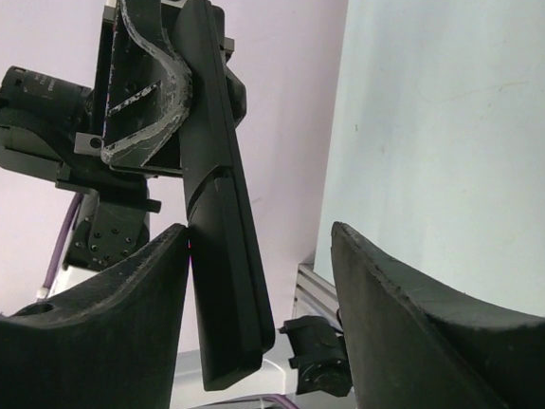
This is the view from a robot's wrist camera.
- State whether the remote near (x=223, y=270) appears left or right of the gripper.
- left
